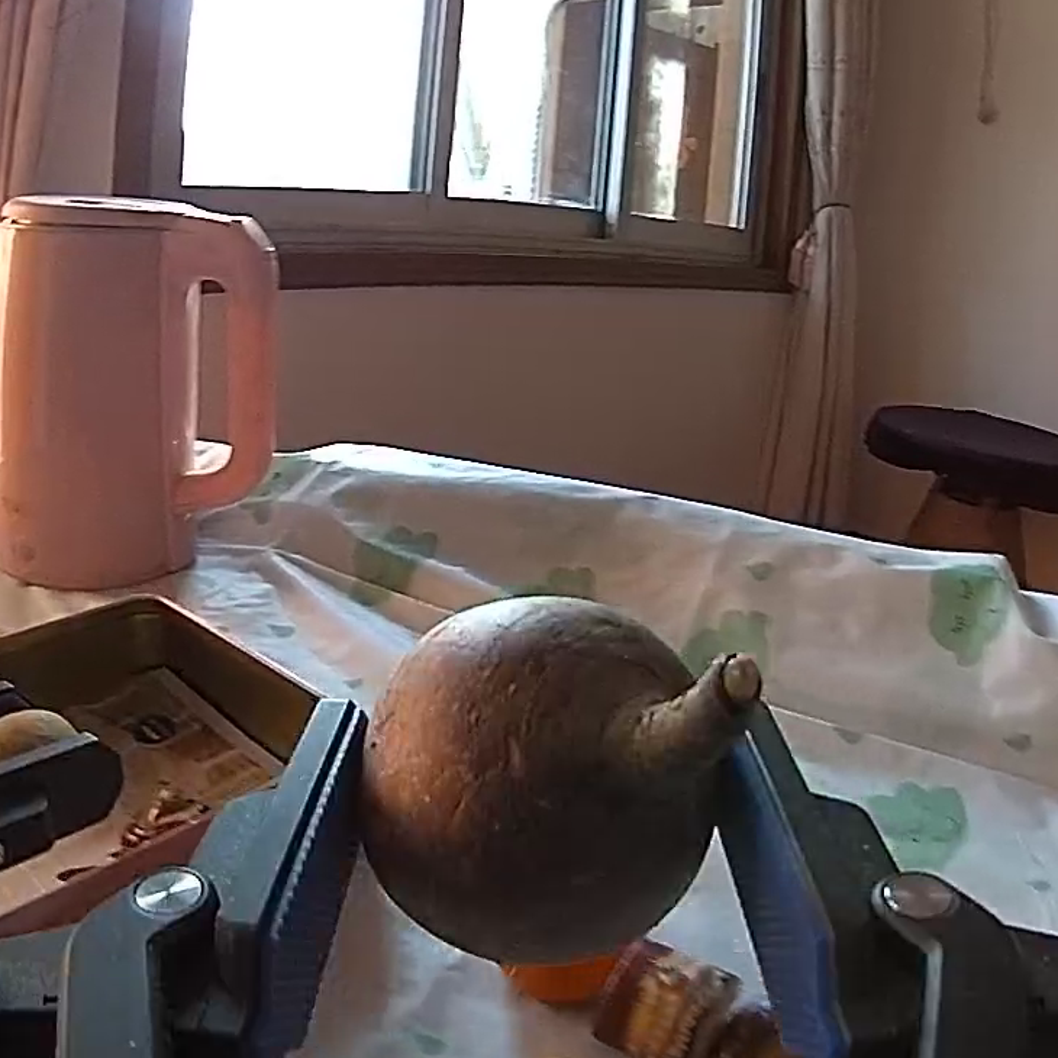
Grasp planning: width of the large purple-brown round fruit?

4.2cm

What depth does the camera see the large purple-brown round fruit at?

9.5cm

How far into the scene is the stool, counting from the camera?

183.8cm

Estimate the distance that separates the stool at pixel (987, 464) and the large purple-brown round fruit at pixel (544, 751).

202.6cm

